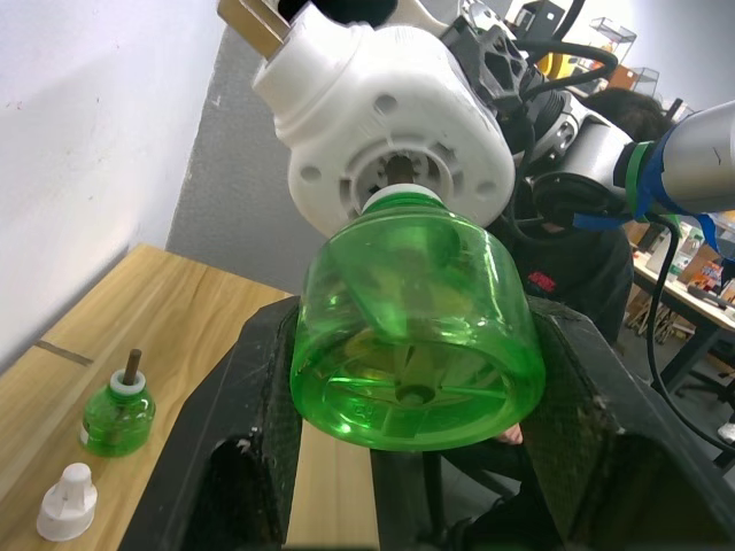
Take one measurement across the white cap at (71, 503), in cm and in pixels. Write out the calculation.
Physical size ≈ 2.7 cm
Opposite edges: (43, 496), (94, 509)
Size in the image = √((94 − 43)² + (509 − 496)²) = 53 px
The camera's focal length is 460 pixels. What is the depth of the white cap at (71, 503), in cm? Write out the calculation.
Distance = focal length × physical size / size in the image = 460 × 2.7 / 53 = 23.4 cm
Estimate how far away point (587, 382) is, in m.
0.063
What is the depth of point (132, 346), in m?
0.393
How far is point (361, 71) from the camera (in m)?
0.104
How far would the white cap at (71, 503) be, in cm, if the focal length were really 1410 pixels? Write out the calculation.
Distance = focal length × physical size / size in the image = 1410 × 2.7 / 53 = 71.8 cm
